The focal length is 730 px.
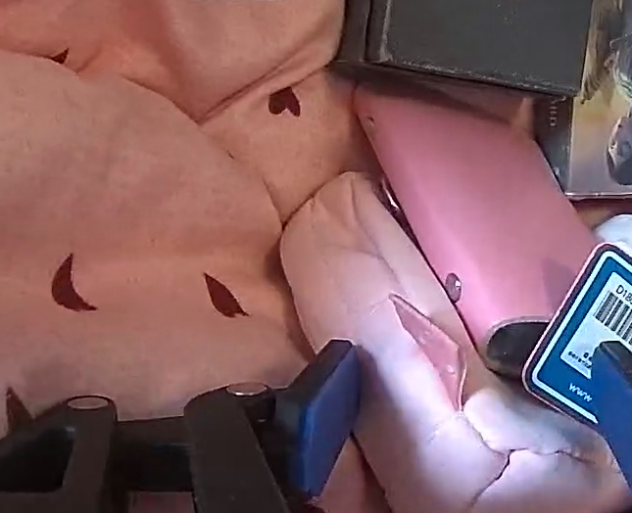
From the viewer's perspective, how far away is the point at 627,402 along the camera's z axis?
0.107 metres

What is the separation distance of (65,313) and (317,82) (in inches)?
4.31

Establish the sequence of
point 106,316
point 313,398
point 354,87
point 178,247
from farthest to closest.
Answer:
1. point 354,87
2. point 178,247
3. point 106,316
4. point 313,398

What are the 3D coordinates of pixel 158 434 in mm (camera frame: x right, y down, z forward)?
(-22, 24, 97)

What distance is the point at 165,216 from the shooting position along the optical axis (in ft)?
0.528

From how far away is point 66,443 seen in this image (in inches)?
3.68

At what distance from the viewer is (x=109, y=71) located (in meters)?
0.165

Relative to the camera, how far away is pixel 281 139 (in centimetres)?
20.4

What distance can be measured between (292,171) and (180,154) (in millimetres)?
45

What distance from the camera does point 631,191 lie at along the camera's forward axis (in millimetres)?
243

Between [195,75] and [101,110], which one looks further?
[195,75]

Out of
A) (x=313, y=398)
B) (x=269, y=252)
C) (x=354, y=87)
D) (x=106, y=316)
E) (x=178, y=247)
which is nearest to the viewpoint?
(x=313, y=398)

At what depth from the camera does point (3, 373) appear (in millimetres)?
109

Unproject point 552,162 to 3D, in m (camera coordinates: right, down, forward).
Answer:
(0.079, -0.032, 0.236)

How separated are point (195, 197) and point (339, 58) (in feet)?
0.226

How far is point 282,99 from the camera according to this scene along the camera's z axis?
0.203m

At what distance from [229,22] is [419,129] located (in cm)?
6.3

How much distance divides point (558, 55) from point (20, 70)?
15.3cm

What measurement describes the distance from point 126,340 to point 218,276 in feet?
0.131

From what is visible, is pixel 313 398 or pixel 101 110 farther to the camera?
pixel 101 110

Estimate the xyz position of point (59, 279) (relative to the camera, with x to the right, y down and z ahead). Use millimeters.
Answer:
(-50, 5, 135)

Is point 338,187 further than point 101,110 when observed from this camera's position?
Yes

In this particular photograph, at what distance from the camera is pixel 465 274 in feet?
0.585
